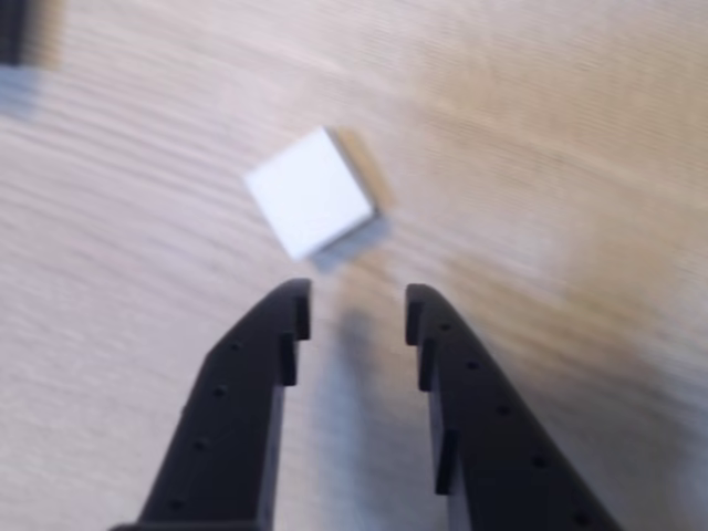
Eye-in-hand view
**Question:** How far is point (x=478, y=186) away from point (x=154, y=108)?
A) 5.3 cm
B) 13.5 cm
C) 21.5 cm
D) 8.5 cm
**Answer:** B

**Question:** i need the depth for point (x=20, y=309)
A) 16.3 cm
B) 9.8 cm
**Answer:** A

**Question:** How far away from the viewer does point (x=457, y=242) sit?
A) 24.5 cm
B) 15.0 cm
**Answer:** B

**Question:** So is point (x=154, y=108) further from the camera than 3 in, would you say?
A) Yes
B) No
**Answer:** A

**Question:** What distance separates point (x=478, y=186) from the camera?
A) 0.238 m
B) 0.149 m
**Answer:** B

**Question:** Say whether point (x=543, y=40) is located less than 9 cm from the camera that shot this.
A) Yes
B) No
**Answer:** B

